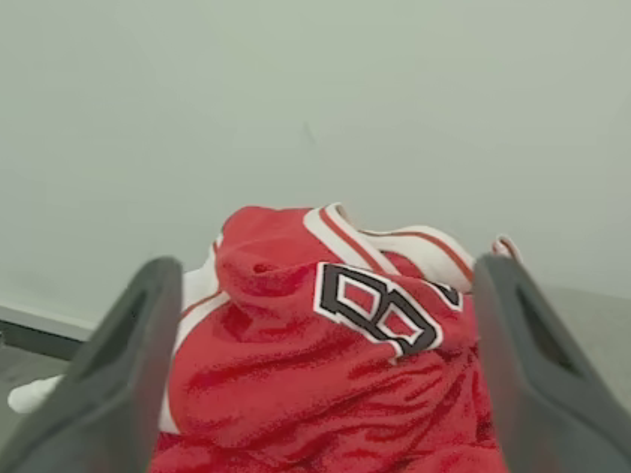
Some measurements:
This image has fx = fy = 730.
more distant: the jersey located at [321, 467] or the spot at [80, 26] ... spot at [80, 26]
